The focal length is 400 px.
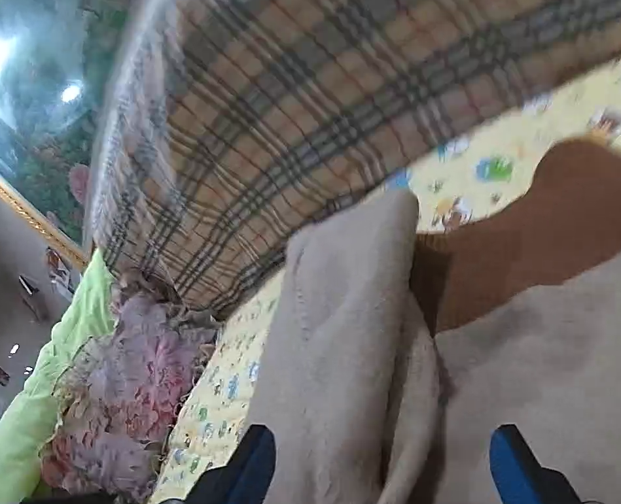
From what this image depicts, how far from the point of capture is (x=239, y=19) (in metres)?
0.327

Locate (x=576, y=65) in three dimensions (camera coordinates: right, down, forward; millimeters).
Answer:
(190, -156, 236)

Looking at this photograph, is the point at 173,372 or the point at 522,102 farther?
the point at 173,372

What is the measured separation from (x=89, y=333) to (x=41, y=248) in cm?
130.8

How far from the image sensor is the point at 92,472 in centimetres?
59.4

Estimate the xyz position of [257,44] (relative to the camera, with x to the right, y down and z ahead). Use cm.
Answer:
(-5.6, -19.6, 34.1)

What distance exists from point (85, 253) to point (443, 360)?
1605 mm

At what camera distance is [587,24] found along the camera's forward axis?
0.210m

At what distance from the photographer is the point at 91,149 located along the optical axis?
96.8cm

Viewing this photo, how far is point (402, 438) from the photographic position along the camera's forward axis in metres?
0.158

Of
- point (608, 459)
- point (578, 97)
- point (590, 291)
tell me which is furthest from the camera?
point (578, 97)

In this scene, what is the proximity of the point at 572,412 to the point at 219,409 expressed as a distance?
458 millimetres

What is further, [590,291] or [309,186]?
[309,186]

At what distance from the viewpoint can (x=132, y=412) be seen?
63.4 cm

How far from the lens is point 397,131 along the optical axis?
1.172ft

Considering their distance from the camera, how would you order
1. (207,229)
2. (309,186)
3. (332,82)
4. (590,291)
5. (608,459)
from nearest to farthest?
(608,459) → (590,291) → (332,82) → (309,186) → (207,229)

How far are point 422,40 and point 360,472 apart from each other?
1.017 feet

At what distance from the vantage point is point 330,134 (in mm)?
388

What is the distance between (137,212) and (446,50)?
19.71 inches

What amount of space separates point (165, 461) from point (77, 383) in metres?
0.232

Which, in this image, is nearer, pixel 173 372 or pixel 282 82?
pixel 282 82

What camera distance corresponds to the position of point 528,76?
26.7 cm

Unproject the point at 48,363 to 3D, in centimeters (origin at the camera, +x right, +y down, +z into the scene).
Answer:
(-57.5, 20.0, 70.7)
